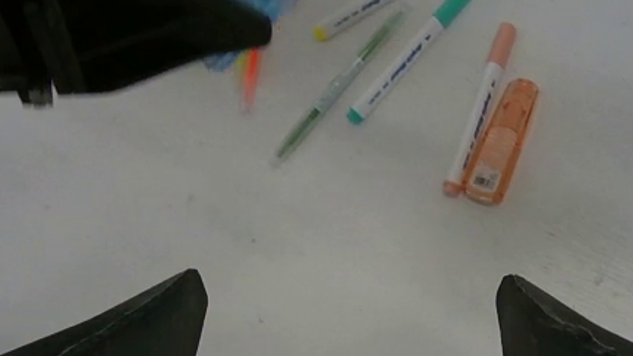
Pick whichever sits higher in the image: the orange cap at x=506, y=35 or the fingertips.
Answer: the orange cap at x=506, y=35
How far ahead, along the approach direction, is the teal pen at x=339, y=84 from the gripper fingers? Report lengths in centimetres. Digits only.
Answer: 26.1
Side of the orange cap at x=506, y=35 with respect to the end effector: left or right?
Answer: right
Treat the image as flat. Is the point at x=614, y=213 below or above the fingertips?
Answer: above
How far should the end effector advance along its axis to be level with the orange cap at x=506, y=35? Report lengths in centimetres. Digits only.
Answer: 26.2
